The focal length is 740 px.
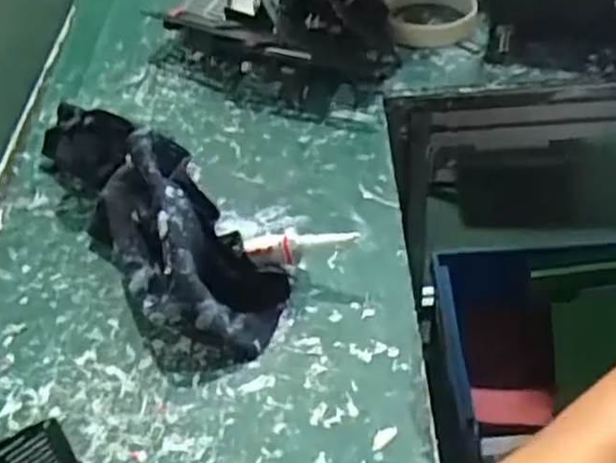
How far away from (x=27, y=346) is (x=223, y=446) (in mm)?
134

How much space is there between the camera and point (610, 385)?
1.055 ft

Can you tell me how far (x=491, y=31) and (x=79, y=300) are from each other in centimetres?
40.7

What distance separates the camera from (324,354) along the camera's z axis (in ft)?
1.340

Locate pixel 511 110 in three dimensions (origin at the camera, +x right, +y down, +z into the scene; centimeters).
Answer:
(16.5, -9.8, 59.6)

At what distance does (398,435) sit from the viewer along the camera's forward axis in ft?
1.213

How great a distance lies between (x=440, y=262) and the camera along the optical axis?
111.3 centimetres

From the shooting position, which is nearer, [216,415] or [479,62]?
[216,415]

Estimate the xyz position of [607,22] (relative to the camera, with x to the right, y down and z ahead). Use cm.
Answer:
(23.7, -16.5, 58.0)

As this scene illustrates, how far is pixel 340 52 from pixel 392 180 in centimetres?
13.7

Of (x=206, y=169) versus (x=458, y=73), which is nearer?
(x=206, y=169)

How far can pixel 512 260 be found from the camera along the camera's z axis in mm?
1105

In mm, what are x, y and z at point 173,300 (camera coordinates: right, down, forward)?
(-72, 36, 393)

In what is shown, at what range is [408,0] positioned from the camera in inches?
25.59

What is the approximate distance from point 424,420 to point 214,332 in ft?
0.397

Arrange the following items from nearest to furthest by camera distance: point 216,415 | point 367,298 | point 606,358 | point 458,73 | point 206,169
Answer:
point 216,415 → point 367,298 → point 206,169 → point 458,73 → point 606,358

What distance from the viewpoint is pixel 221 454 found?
0.367 metres

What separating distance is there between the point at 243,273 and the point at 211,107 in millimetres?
205

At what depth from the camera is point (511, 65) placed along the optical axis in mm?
595

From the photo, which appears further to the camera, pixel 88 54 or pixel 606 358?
pixel 606 358

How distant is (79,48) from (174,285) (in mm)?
350

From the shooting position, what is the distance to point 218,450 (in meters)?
0.369

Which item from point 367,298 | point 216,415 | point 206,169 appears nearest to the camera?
point 216,415
